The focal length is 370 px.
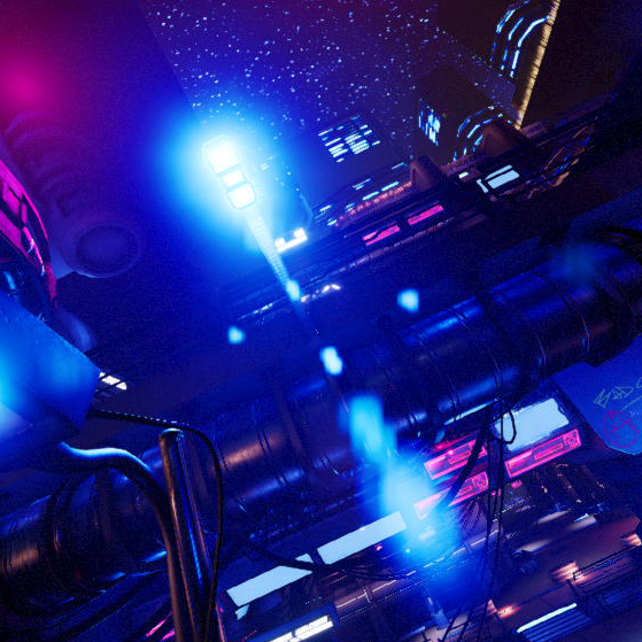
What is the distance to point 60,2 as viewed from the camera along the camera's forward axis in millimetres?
40019

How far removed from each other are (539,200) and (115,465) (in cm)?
688

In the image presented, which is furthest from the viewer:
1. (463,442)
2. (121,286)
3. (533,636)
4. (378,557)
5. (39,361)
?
(121,286)

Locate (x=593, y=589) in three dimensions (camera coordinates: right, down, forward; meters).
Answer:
(18.52, 18.32, 25.68)

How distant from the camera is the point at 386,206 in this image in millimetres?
70686

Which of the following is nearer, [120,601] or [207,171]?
[120,601]

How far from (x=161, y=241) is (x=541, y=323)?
6171 centimetres

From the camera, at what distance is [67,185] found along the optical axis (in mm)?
27059

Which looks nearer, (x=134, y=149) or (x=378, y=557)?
(x=378, y=557)

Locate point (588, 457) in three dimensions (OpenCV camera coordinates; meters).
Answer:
(14.60, 7.46, 20.57)

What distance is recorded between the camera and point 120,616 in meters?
18.0

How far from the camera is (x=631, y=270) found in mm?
5600

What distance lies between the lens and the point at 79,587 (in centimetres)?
559

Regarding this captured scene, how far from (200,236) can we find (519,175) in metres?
58.8

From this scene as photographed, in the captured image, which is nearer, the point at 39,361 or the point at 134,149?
the point at 39,361

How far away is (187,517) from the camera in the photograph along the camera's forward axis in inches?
48.1

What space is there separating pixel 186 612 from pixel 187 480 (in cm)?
38

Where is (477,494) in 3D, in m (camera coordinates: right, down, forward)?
(7.89, 8.78, 18.90)

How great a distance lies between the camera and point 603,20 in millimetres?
76435

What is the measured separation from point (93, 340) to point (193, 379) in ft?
109

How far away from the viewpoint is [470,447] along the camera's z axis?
18610 mm

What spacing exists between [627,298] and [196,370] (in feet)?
21.7

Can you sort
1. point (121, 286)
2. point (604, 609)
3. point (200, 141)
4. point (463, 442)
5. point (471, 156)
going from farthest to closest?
1. point (471, 156)
2. point (200, 141)
3. point (121, 286)
4. point (604, 609)
5. point (463, 442)
